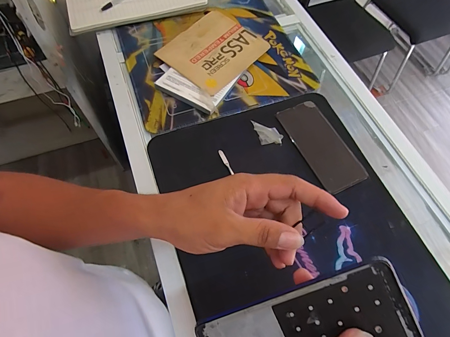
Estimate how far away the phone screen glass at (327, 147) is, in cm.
41.0
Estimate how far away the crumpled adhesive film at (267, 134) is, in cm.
39.1
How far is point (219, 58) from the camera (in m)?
0.47
